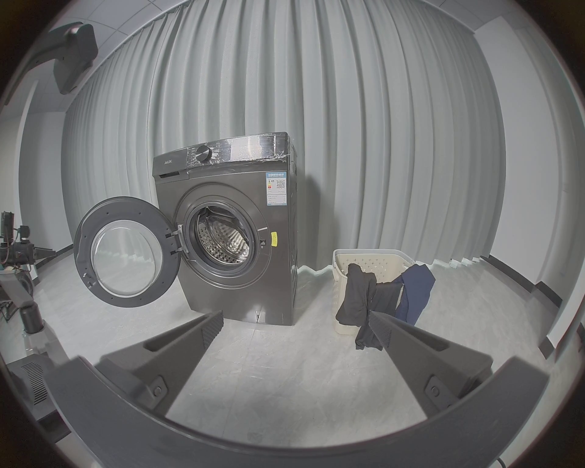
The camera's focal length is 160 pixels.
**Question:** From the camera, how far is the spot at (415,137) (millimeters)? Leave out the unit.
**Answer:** 861

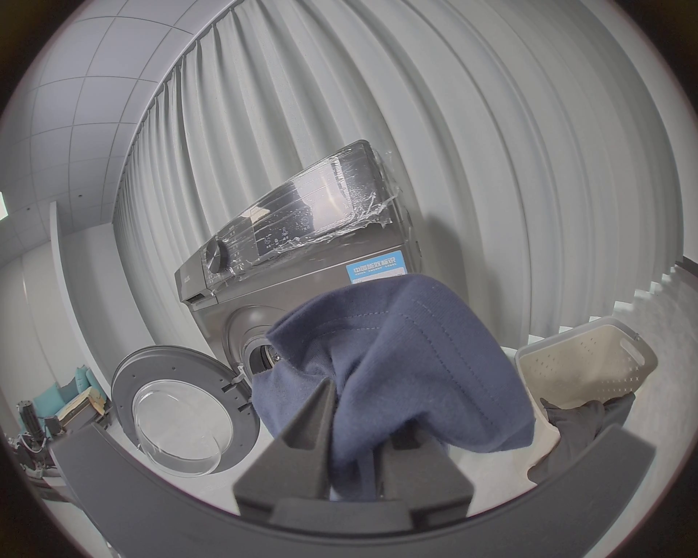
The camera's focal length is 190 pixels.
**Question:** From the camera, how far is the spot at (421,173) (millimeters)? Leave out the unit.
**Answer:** 625

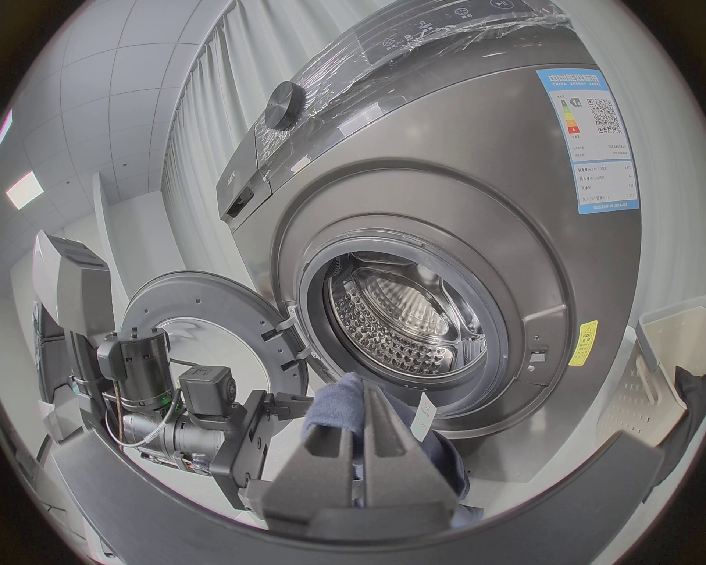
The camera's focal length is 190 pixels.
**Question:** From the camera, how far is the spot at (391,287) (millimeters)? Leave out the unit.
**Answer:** 544

